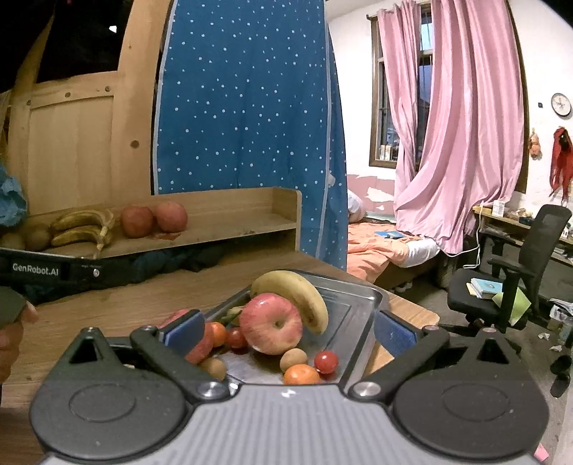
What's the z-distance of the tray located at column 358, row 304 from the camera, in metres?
0.390 metres.
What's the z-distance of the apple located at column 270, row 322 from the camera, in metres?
0.264 metres.
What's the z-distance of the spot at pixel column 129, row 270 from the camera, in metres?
0.405 metres.
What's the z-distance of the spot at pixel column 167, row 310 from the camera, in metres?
0.352 metres.
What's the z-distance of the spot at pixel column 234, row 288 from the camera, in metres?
0.431 metres.
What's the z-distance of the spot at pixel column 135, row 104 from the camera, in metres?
0.409 metres.
